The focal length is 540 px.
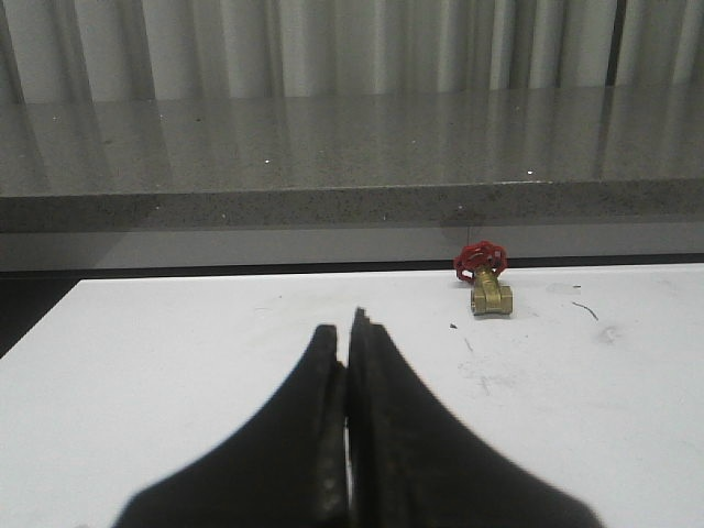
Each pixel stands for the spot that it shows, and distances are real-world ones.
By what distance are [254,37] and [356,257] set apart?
2.022 feet

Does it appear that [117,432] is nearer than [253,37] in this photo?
Yes

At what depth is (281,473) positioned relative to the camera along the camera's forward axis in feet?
0.217

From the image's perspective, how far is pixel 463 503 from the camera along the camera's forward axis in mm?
60

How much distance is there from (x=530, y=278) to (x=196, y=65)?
2.627 feet

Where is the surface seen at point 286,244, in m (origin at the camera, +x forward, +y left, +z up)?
(0.581, 0.072, -0.006)

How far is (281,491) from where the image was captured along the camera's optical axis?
0.062 metres

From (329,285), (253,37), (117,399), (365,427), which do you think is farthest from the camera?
(253,37)

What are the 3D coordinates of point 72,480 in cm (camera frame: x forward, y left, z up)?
(33.2, 17.2, -14.7)

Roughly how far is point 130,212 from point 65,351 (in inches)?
6.29

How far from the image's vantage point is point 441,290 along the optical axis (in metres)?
0.536

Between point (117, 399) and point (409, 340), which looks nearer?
point (117, 399)

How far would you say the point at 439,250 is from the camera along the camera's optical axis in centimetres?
58.1

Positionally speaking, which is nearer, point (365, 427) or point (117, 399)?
point (365, 427)

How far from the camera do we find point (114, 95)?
1077 mm

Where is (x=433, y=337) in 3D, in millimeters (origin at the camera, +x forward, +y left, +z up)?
(462, -69, -84)

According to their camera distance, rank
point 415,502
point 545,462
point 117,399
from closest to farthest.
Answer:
point 415,502
point 545,462
point 117,399

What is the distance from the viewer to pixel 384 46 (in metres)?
0.979

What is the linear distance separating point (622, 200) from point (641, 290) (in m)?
0.091

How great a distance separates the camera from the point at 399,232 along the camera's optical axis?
22.52 inches

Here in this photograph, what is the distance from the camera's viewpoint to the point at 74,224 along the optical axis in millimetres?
570

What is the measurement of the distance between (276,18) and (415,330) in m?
0.747

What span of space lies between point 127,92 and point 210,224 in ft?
2.149
